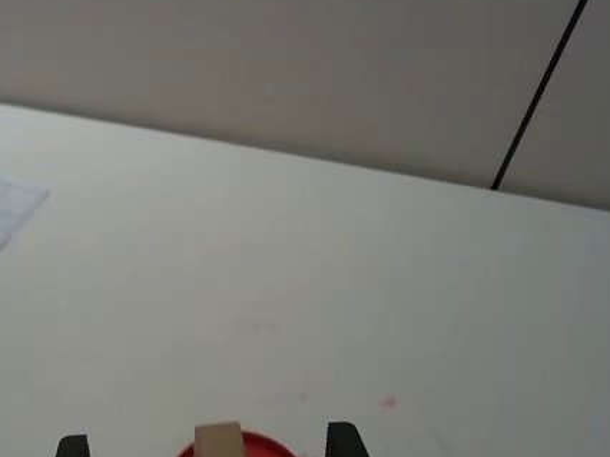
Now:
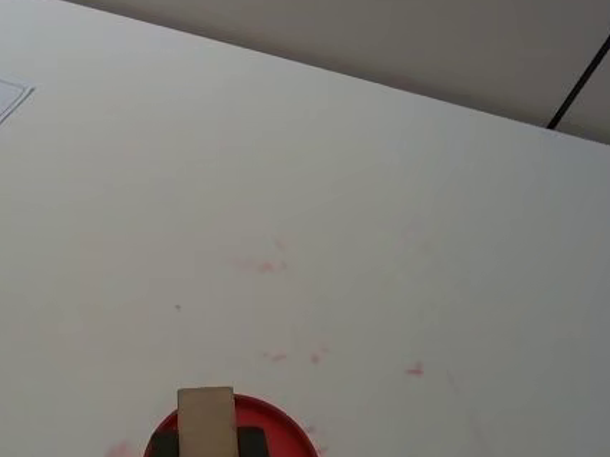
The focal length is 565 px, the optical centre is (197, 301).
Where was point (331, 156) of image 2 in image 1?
[305, 228]
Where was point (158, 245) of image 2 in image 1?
[163, 314]
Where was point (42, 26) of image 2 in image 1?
[52, 139]
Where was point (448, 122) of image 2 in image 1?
[403, 190]
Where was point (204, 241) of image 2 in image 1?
[201, 307]
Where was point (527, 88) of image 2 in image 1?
[468, 156]
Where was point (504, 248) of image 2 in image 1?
[459, 293]
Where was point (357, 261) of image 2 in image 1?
[333, 314]
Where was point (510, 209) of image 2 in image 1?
[462, 260]
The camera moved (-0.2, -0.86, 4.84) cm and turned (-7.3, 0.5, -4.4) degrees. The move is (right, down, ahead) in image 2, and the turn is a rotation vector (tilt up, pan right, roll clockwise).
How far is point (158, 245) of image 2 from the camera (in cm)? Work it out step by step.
Match in image 1: (163, 314)
Lens distortion: small
Without the rotation = (163, 314) rotated by (7.3, -0.5, 4.4) degrees = (160, 239)
Disparity in y = 239 - 245 = -6 px, too small to triangulate
Depth ≈ 27.2 cm
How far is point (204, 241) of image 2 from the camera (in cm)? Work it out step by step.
Match in image 1: (201, 307)
Lens distortion: small
Without the rotation = (201, 307) rotated by (7.3, -0.5, 4.4) degrees = (198, 235)
Disparity in x = 198 - 204 = -6 px, too small to triangulate
Depth ≈ 27.6 cm
